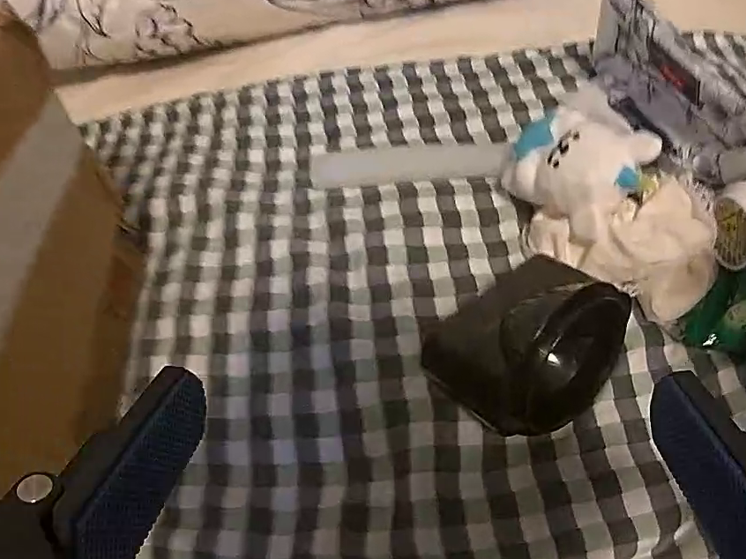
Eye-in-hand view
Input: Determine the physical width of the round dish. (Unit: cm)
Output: 7.1 cm.
